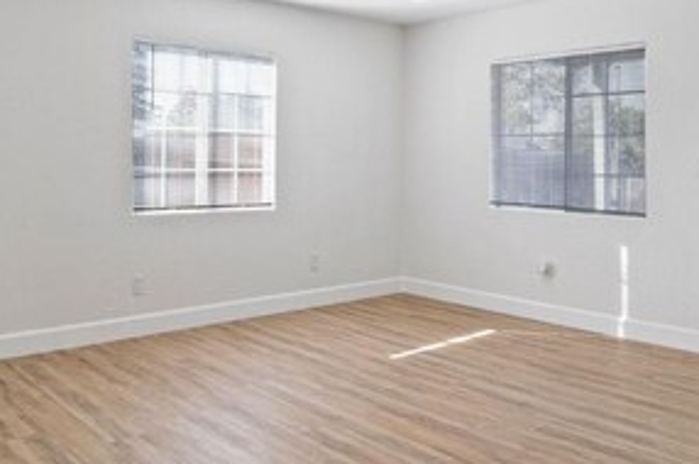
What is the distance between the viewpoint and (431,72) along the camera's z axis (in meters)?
6.72

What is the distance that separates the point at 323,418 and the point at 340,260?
297 cm

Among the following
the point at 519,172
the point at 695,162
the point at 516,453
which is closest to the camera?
the point at 516,453

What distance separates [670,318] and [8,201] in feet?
15.5

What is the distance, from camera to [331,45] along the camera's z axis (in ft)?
20.7

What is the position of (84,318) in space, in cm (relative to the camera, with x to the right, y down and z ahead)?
(-189, 60, 481)

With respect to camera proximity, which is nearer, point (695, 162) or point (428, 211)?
point (695, 162)

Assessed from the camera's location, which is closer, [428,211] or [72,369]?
[72,369]

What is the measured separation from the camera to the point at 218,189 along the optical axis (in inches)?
221

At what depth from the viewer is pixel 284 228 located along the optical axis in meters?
6.09

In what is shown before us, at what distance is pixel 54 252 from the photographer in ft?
15.2

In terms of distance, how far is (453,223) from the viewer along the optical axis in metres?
6.66

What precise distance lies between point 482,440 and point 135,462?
162cm

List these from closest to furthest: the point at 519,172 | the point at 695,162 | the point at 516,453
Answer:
the point at 516,453
the point at 695,162
the point at 519,172

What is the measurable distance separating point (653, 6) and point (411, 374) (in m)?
3.28

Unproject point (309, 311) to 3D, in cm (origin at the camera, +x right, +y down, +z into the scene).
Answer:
(-38, 67, 616)

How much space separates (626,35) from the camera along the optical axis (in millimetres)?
5447

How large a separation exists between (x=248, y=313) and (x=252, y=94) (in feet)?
6.07

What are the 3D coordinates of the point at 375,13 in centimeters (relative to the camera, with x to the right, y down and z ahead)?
(22, -203, 628)

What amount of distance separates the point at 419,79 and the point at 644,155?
88.2 inches

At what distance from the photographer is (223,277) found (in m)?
5.65

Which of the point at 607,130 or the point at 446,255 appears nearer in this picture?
the point at 607,130

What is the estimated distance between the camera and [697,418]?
3.96 metres
